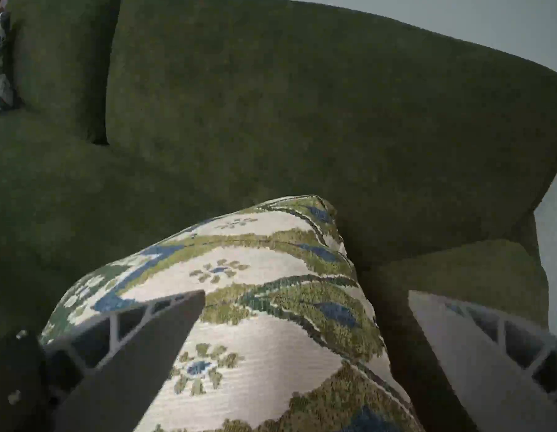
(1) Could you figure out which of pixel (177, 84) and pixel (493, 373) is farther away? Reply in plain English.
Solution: Ranking pixel (177, 84) and pixel (493, 373) by depth, the farther comes out as pixel (177, 84).
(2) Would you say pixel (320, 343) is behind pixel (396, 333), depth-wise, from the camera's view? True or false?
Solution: False
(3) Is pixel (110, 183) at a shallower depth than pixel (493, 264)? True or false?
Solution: False
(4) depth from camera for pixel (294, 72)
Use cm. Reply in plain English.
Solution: The image puts pixel (294, 72) at a depth of 50.7 cm.
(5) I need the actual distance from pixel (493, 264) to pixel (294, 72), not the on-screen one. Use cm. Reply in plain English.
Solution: The segment joining pixel (493, 264) and pixel (294, 72) has a length of 42.5 cm.
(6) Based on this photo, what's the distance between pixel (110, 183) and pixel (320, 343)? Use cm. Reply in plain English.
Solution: The distance of pixel (110, 183) from pixel (320, 343) is about 72.7 cm.
